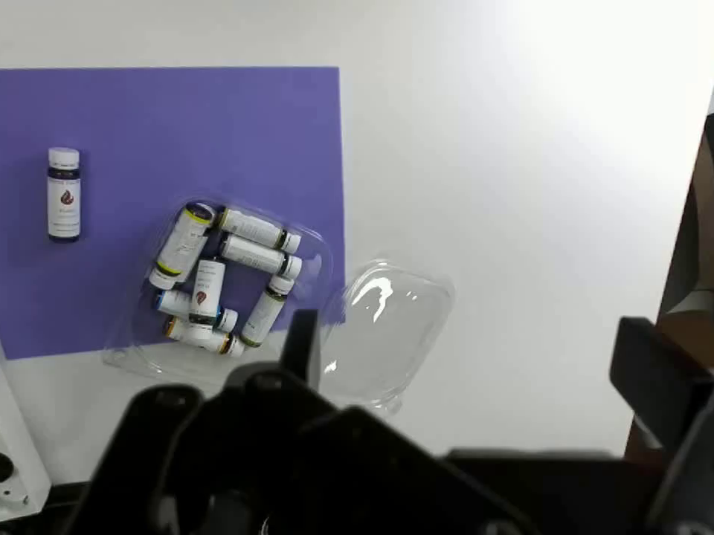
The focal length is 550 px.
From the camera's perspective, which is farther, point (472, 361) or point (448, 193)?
point (472, 361)

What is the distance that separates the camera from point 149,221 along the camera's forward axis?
1.649 feet

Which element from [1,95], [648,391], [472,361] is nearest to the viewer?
[648,391]

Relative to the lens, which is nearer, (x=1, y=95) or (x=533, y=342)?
(x=1, y=95)

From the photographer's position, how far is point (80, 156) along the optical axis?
0.469 meters

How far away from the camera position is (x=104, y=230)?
0.497 meters

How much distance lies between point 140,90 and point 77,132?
64 mm

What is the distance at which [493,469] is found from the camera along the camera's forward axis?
0.301 feet

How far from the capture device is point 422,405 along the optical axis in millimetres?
661

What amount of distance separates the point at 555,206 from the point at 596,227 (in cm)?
6.2

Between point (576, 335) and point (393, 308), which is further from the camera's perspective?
point (576, 335)

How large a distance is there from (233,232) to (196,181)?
57mm

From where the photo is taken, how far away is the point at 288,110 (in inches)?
19.36

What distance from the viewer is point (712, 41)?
1.829ft

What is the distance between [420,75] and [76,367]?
1.431ft

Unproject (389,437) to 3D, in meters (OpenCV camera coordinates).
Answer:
(0.005, 0.028, 0.091)

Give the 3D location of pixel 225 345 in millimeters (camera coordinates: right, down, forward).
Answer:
(-129, 77, 541)

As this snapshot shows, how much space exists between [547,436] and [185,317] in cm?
50.3

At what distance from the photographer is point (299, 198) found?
1.724 feet

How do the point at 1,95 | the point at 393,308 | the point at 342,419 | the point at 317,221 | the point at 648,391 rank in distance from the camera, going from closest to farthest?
1. the point at 342,419
2. the point at 648,391
3. the point at 1,95
4. the point at 317,221
5. the point at 393,308

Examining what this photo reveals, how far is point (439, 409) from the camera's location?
670mm

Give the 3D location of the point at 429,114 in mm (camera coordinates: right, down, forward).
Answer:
(70, -147, 522)

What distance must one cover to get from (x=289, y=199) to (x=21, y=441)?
1.164ft
